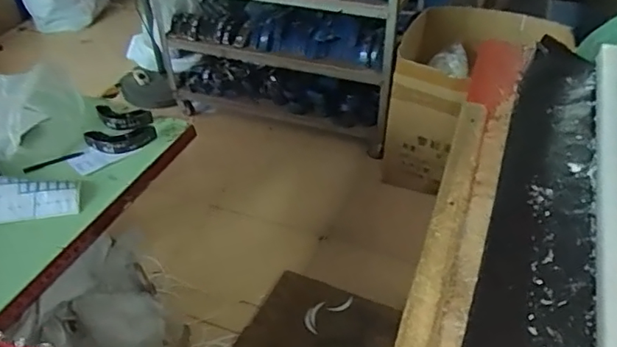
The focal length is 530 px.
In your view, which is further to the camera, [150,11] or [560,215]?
[150,11]

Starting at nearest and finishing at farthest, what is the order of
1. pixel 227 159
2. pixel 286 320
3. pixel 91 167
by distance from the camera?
pixel 91 167 < pixel 286 320 < pixel 227 159

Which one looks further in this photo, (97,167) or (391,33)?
(391,33)

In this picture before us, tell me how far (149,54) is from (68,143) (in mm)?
1436

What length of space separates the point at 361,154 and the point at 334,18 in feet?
1.923

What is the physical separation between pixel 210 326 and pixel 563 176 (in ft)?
4.041

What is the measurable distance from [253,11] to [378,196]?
927 millimetres

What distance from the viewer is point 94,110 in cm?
129.7

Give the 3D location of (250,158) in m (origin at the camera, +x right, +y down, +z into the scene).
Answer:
(-0.255, -0.067, 2.348)

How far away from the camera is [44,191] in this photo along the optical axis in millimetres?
1088

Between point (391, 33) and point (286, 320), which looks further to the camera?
point (391, 33)

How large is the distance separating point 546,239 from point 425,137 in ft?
4.561

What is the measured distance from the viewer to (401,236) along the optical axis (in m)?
2.059

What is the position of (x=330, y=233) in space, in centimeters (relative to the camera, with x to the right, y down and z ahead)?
(8.7, 24.1, 213.1)

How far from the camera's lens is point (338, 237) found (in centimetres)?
211.6

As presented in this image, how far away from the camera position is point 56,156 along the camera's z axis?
3.961 ft

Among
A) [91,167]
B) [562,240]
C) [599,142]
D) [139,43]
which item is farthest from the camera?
[139,43]

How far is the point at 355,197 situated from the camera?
220.6 cm

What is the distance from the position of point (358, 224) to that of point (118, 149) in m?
1.132

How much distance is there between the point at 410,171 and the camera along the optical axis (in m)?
2.196

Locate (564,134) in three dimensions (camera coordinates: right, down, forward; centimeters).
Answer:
(42.7, -6.4, 88.6)

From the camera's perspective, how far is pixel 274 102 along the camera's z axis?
95.01 inches

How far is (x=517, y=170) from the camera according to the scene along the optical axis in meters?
0.818
